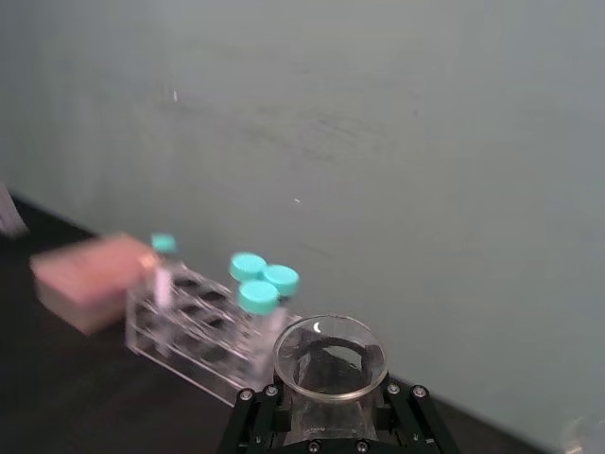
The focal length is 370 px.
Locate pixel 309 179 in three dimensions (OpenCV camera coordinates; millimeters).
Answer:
(14, -92, 708)

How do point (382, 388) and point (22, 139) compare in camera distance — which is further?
point (22, 139)

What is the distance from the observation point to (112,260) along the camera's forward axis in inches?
17.55

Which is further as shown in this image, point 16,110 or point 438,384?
point 16,110

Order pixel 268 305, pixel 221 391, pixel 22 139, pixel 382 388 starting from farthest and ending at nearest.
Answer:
1. pixel 22 139
2. pixel 221 391
3. pixel 268 305
4. pixel 382 388

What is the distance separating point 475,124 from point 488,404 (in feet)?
1.666

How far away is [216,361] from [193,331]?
38 millimetres

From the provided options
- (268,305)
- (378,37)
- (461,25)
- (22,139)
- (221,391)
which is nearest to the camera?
(268,305)

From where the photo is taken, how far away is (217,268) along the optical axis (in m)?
0.884

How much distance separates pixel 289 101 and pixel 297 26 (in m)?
0.124

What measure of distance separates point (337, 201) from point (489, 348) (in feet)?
1.232

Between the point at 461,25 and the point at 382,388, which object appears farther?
the point at 461,25

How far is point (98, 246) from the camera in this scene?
18.47 inches

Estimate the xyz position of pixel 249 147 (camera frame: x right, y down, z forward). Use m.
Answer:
(-0.106, -0.162, 0.745)

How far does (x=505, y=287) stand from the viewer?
2.010ft

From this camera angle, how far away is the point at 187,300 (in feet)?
1.339

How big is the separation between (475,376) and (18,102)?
1.330m

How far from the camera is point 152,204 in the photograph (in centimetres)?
91.8

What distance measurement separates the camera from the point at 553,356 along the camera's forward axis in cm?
61.2

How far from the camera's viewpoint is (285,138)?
2.308 ft

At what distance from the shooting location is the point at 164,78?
2.576 ft

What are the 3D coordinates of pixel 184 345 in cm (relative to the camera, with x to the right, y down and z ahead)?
(-11.9, 12.0, 37.8)

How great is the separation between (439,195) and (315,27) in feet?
1.137
